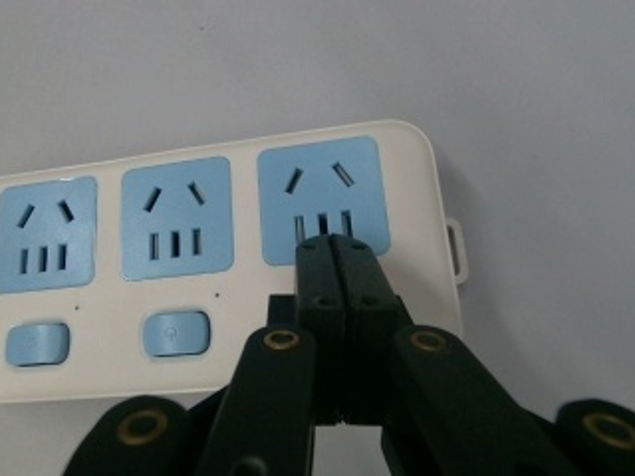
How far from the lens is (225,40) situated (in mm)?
168

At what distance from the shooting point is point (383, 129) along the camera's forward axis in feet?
0.401

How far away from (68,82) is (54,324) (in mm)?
109

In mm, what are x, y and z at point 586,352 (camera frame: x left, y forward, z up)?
(-77, 130, -33)

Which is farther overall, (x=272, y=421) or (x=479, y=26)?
(x=479, y=26)

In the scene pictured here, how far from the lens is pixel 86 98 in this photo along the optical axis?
169 millimetres

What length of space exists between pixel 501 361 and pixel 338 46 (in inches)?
4.80

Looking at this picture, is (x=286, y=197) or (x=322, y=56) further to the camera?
(x=322, y=56)

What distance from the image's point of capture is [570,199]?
0.140 metres

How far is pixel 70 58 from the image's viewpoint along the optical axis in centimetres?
17.5

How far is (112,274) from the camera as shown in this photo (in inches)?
4.69

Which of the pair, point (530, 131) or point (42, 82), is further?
point (42, 82)

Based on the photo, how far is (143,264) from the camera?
11.9cm

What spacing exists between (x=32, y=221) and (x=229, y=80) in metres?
0.086

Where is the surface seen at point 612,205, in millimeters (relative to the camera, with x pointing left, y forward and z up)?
(-90, 139, 10)

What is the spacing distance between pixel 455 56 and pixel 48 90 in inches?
6.40

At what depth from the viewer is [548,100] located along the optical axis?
0.488ft
